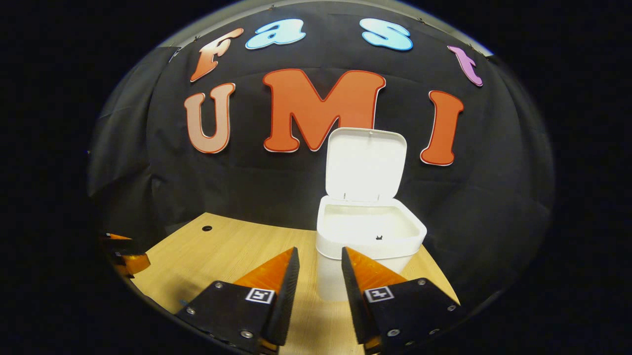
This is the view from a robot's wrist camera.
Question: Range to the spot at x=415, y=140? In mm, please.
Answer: Somewhere near 404 mm.

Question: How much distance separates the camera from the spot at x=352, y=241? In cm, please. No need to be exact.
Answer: 21 cm or so.

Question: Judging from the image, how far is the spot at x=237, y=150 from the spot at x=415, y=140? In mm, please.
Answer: I get 588 mm.

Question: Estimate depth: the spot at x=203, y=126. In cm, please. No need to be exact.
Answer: I'd say 45 cm.

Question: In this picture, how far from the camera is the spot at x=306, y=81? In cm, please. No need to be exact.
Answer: 35 cm, roughly.

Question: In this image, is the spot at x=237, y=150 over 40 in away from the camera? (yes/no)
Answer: No.

